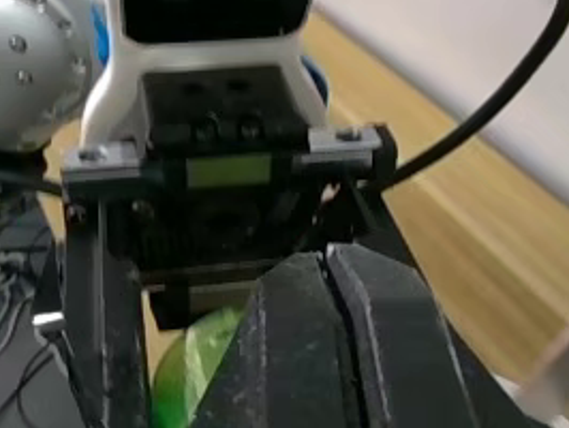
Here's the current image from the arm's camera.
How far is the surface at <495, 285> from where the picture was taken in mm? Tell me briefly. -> The range from the camera to the surface at <495, 285> is 486 mm.
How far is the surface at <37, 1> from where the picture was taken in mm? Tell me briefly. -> The range from the camera to the surface at <37, 1> is 265 mm.
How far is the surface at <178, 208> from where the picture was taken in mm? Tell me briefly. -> The range from the camera to the surface at <178, 208> is 189 mm.
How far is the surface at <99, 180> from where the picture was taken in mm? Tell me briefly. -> The range from the camera to the surface at <99, 180> is 177 mm.
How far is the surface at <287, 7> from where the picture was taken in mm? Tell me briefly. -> The range from the camera to the surface at <287, 7> is 181 mm.
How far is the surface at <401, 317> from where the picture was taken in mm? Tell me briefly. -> The range from the camera to the surface at <401, 317> is 78 mm.
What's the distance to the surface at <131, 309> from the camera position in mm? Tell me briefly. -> Measured from the camera, the surface at <131, 309> is 164 mm away.
